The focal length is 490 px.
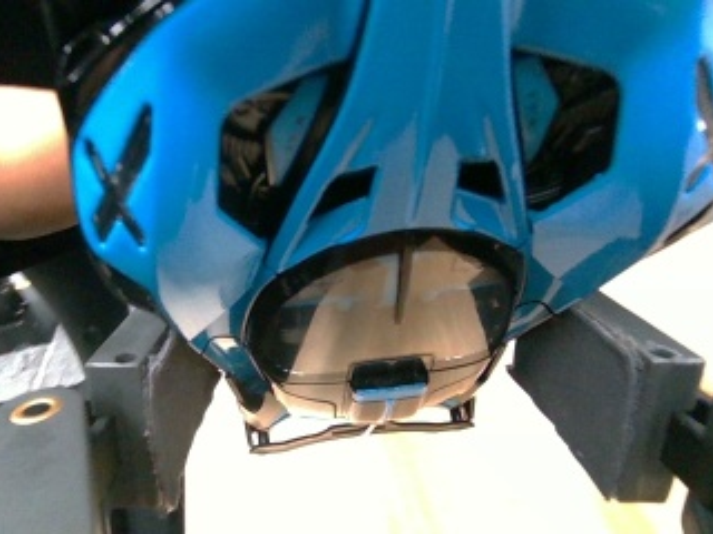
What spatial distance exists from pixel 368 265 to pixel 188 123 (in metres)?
0.026

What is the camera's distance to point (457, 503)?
0.183 metres

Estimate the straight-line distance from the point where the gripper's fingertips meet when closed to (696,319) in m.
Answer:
0.200

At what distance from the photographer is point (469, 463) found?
0.194 metres

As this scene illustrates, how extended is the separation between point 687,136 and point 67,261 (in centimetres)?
46.0

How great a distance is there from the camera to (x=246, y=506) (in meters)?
0.190

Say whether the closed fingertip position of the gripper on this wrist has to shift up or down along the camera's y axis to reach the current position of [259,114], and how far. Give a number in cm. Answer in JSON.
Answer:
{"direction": "up", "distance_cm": 2.1}

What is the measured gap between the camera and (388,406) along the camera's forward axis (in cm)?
8.0

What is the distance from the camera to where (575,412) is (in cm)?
8.4

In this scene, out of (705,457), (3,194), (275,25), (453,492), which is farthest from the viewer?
(3,194)

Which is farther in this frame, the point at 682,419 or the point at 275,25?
the point at 682,419

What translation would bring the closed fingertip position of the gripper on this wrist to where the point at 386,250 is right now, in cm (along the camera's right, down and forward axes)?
(0.2, -0.8, -5.6)

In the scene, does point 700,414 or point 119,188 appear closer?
point 119,188

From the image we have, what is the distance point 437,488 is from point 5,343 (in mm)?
1437

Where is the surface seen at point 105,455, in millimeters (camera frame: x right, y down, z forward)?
(-34, 25, 63)

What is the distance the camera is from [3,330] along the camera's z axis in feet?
4.198

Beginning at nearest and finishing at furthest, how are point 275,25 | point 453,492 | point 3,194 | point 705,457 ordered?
1. point 275,25
2. point 705,457
3. point 453,492
4. point 3,194

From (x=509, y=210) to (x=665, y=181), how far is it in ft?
0.053

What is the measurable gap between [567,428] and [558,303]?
0.029 m

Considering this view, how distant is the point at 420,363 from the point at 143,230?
45 mm

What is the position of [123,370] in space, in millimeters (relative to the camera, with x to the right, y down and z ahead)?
(-32, 14, 65)

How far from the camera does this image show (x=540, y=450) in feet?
0.640

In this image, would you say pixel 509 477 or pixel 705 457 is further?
pixel 509 477

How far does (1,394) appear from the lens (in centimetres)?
108.8

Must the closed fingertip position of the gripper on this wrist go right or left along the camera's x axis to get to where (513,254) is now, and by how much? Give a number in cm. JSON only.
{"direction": "right", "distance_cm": 1.8}

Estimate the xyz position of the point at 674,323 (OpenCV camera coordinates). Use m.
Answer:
(0.148, 0.027, 0.235)

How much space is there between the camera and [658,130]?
0.163ft
